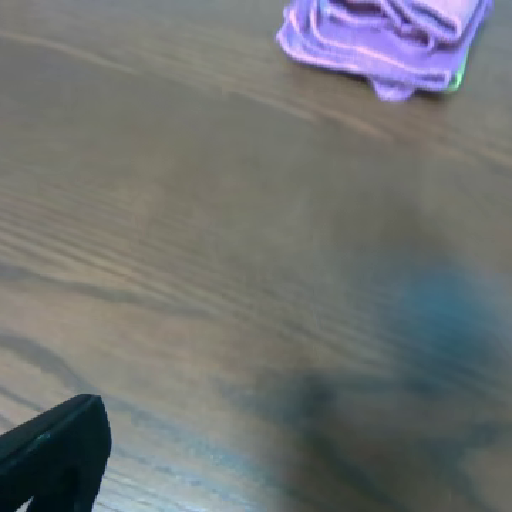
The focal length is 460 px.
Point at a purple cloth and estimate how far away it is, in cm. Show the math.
Location: (396, 41)
Edge pixels: (285, 50), (467, 50)
Span in pixels = 467 - 285 = 182 px
Physical span ≈ 14.6 cm
Distance = focal length × physical span / span in pixels = 460 × 14.6 / 182 = 36.9 cm
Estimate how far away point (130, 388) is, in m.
0.260
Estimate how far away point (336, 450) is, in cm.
25.0
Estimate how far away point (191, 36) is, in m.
0.412
